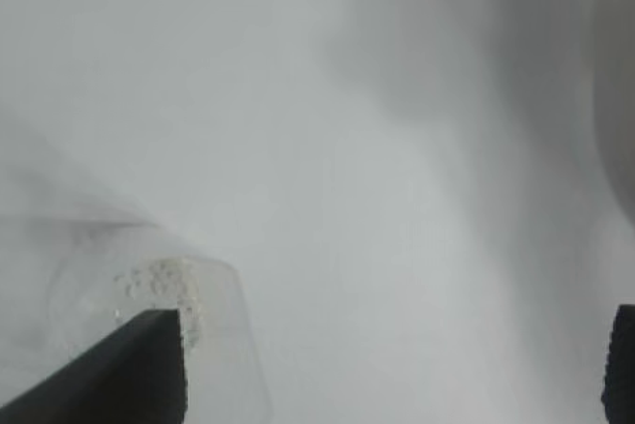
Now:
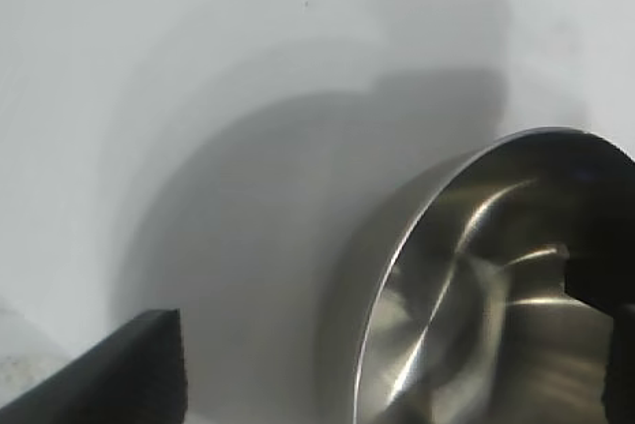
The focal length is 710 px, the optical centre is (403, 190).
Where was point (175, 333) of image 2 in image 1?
on the gripper
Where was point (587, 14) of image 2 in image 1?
out of view
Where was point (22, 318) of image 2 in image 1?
[164, 226]
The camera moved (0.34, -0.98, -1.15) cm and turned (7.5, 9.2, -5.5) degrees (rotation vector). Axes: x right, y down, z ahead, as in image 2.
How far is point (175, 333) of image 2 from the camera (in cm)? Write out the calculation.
Match in image 1: it moves with the camera, so can't triangulate
Estimated depth: about 11.9 cm
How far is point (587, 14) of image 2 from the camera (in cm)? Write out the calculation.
Match in image 1: out of view, so can't triangulate
Estimated depth: about 44.6 cm
